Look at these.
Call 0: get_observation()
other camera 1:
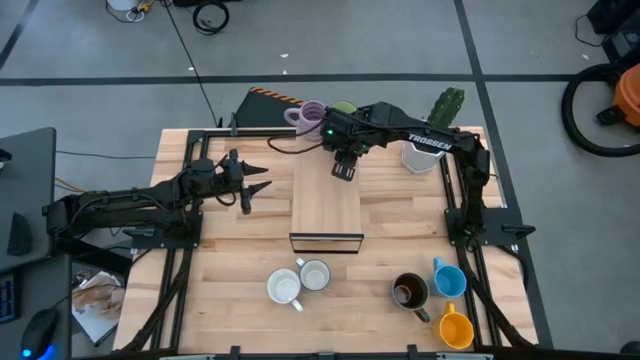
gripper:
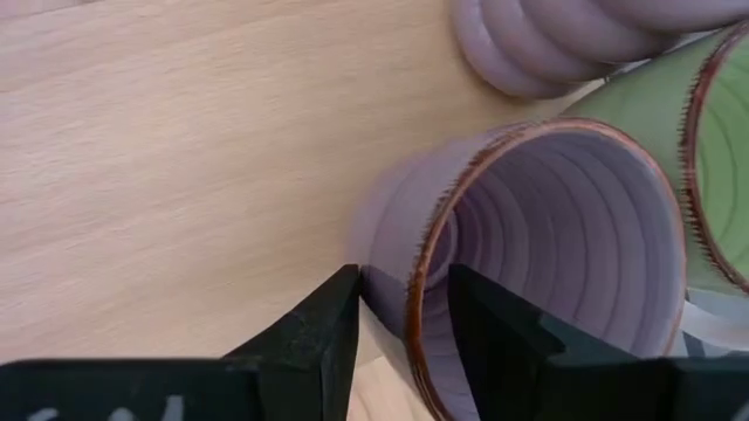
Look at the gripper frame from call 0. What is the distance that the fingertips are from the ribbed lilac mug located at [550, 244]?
2.3 inches from the fingertips.
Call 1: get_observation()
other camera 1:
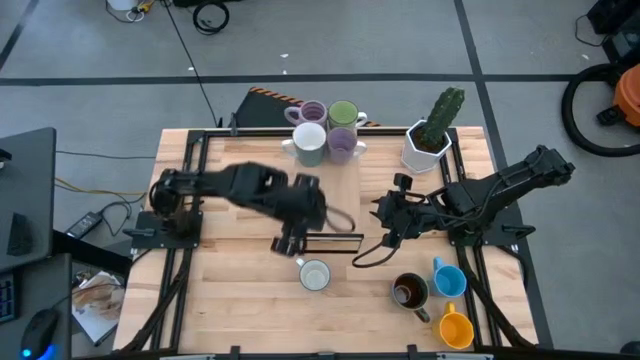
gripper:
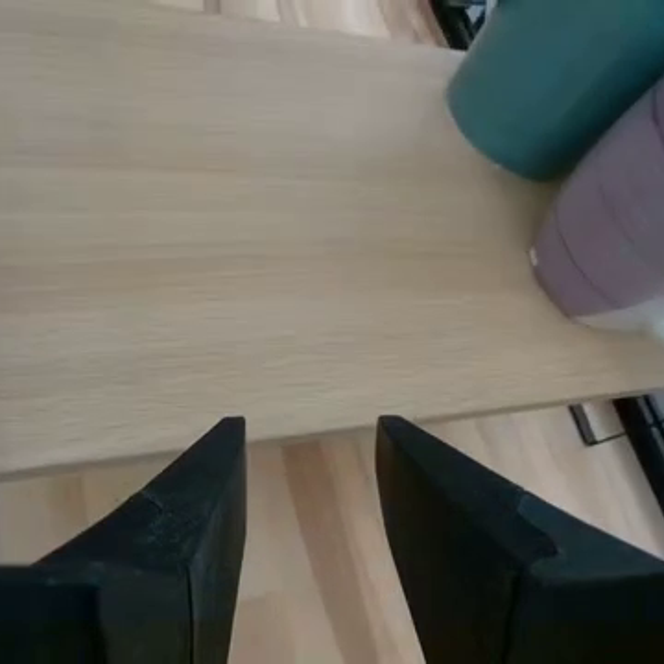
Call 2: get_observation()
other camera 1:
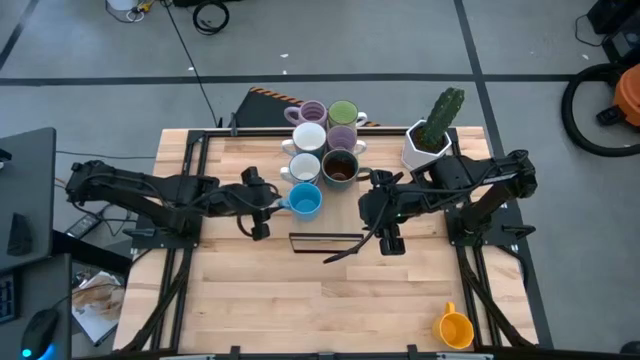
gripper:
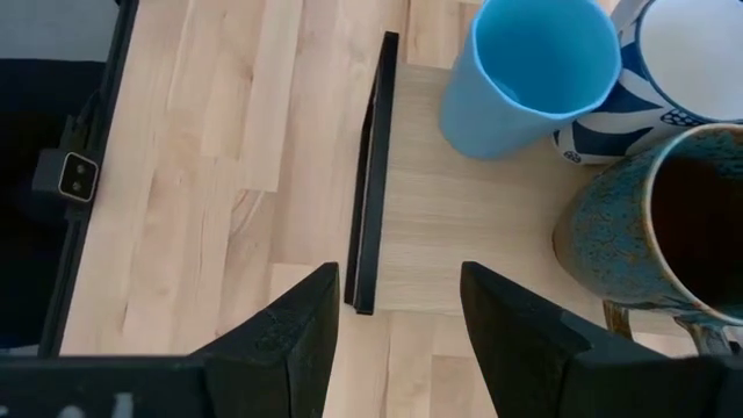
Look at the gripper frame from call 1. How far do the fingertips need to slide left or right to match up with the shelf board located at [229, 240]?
It's 0.9 inches left.
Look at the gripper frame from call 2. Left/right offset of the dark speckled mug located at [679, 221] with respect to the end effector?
Roughly 7.8 inches right for the dark speckled mug located at [679, 221].
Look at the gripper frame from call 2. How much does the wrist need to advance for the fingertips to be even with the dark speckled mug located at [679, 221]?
Something like 5.4 inches.
